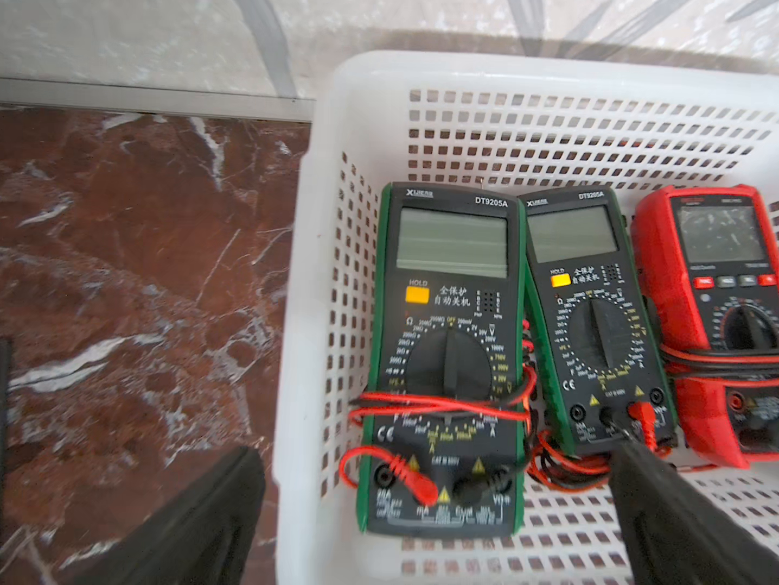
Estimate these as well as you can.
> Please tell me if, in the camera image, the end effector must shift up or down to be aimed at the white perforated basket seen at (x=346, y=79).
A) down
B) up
B) up
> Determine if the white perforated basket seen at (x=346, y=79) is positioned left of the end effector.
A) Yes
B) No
A) Yes
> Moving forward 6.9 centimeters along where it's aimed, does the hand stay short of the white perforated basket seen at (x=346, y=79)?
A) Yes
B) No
A) Yes
